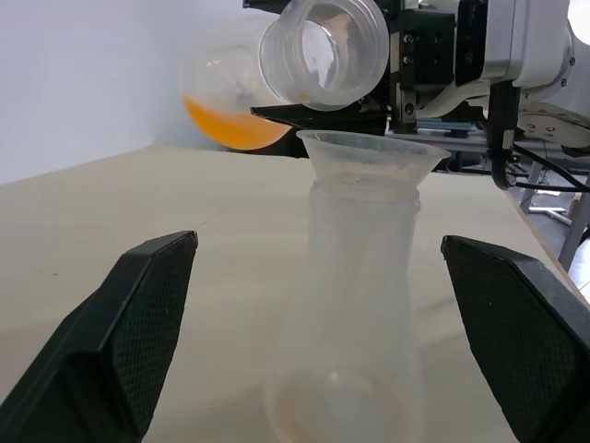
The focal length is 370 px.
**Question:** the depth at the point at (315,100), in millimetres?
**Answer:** 180 mm.

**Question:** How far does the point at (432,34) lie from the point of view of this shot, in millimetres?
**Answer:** 169 mm.

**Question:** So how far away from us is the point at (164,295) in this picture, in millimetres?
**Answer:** 77 mm.

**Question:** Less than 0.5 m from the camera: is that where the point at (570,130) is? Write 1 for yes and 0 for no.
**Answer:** 1

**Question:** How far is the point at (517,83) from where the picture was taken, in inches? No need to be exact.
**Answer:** 6 in.

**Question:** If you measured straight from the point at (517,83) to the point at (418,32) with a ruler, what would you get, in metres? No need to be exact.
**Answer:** 0.05 m.

